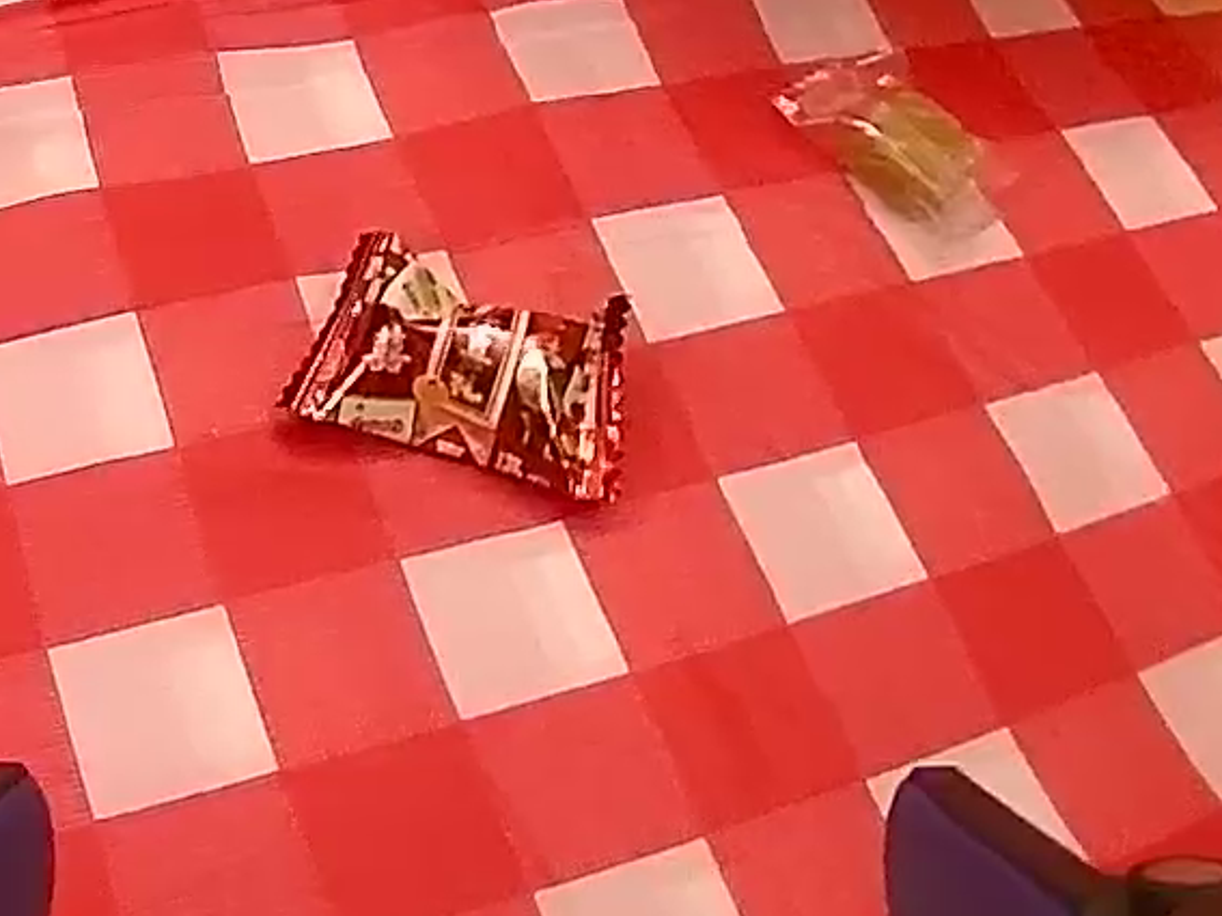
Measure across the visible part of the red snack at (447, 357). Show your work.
Physical span ≈ 5.0 cm
Edges: (324, 321), (622, 409)
Span in pixels = √((622 - 324)² + (409 - 321)²) = 311 px
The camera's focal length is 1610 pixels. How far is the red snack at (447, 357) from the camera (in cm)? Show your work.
Depth = focal length · physical span / span in pixels = 1610 · 5.0 / 311 = 25.9 cm
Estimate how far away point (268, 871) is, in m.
0.217
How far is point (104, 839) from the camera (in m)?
0.217
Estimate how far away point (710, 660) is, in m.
0.245
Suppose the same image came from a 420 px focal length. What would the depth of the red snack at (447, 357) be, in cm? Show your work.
Depth = focal length · physical span / span in pixels = 420 · 5.0 / 311 = 6.8 cm
